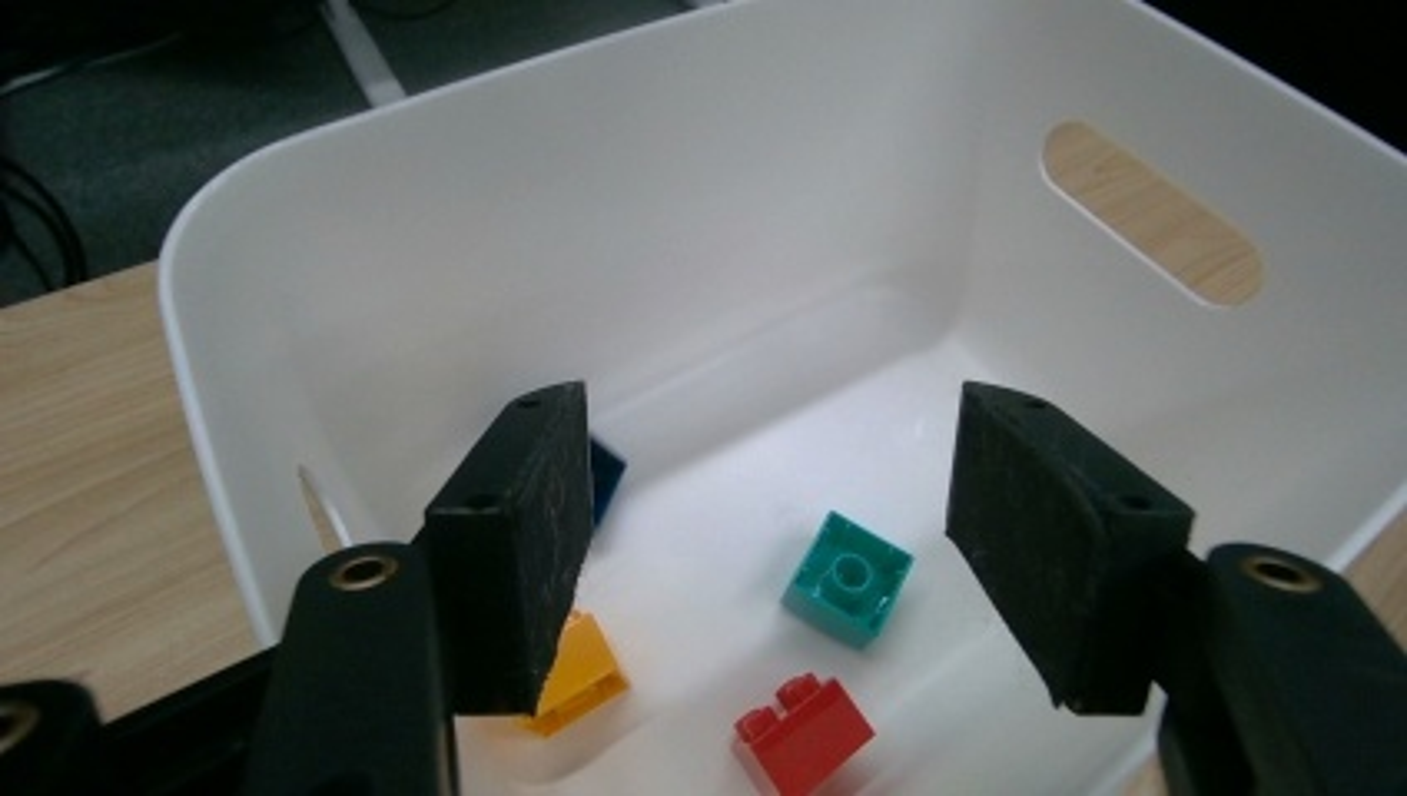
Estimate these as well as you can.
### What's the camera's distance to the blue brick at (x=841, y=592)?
Roughly 23.4 cm.

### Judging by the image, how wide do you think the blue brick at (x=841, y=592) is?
Roughly 3.2 cm.

